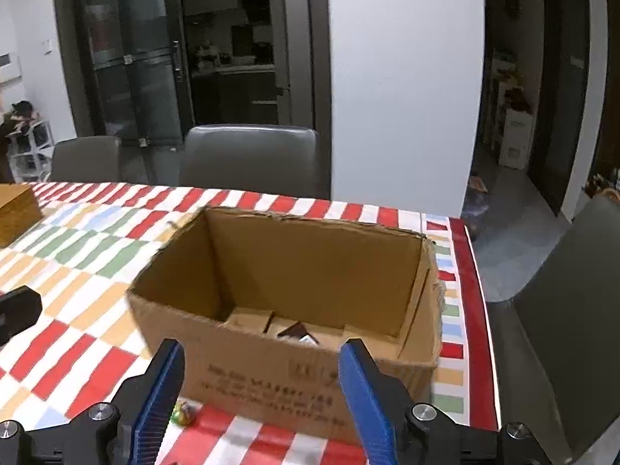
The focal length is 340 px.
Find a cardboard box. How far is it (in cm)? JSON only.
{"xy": [233, 275], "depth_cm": 39.3}
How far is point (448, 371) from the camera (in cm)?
32.2
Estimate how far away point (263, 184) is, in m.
0.796
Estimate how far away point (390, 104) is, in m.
1.148
